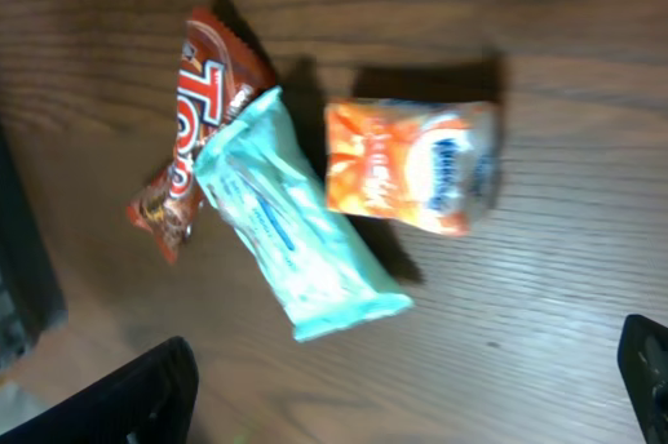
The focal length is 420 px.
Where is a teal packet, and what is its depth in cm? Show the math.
Position in the image: (337, 291)
Opposite edges: (231, 124), (356, 324)
Apparent size = sqrt((356 - 231)^2 + (324 - 124)^2) = 236 px
Actual size: about 12.2 cm
Distance = focal length * actual size / apparent size = 420 * 12.2 / 236 = 21.7 cm
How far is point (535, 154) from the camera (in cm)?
17.3
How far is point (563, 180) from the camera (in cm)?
17.2
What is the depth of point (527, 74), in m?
0.164
